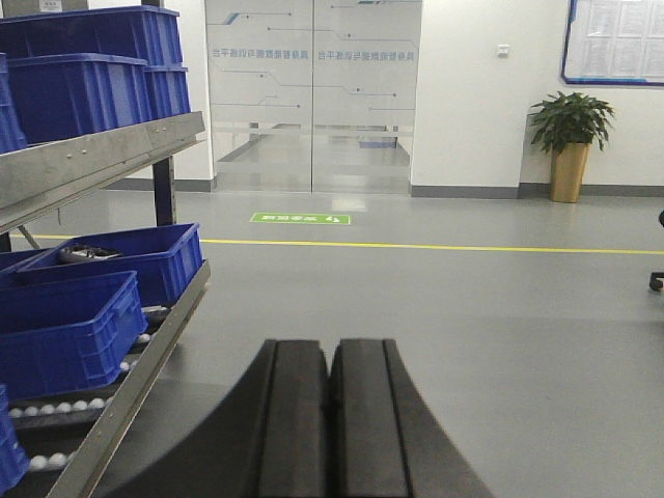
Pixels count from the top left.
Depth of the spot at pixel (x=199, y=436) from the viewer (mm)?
About 87 mm.
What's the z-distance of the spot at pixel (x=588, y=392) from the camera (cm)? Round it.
About 175 cm.
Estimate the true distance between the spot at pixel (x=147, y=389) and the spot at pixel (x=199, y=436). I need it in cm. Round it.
About 126 cm.
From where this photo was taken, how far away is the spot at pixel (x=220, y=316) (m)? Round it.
About 2.26 m.
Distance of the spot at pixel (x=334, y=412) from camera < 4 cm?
No.
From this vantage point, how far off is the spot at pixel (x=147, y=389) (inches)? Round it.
About 48 in.
